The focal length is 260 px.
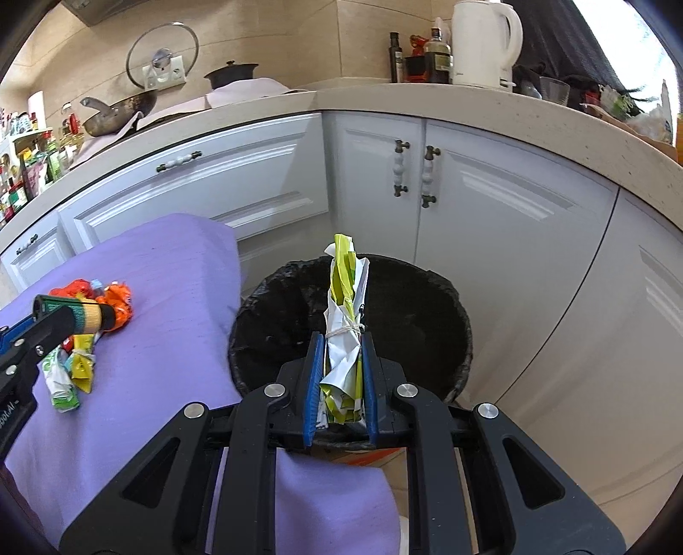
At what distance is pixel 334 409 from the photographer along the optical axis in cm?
9.6

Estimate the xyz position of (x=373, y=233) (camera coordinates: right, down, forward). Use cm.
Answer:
(8.3, -11.2, 69.2)

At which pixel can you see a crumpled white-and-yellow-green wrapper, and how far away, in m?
[343, 316], 0.122 m

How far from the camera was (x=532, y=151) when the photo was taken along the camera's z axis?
251 millimetres

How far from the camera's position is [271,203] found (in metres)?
0.707

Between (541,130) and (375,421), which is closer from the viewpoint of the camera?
(375,421)

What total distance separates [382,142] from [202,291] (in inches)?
18.70

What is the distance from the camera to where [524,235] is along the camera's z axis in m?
0.321

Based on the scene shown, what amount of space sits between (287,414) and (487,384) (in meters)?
0.578

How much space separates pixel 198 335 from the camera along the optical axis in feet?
0.604

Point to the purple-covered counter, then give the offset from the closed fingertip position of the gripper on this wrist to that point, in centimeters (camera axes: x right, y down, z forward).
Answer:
(170, 341), offset (-14.0, 1.7, 4.5)

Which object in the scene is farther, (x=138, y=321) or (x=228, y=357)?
(x=228, y=357)

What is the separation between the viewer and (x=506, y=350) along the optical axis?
0.416 meters

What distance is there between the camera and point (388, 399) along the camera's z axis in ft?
0.247

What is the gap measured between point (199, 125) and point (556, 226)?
75.5 centimetres

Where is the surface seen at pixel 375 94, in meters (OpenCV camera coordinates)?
(0.066, -0.362, 0.432)

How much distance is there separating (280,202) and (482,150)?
0.554 metres

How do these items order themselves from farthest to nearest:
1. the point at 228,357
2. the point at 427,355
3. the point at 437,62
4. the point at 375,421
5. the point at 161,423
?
the point at 437,62
the point at 427,355
the point at 228,357
the point at 161,423
the point at 375,421

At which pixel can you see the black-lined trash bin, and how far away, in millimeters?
(427, 299), 341 millimeters

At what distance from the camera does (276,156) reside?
25.00 inches
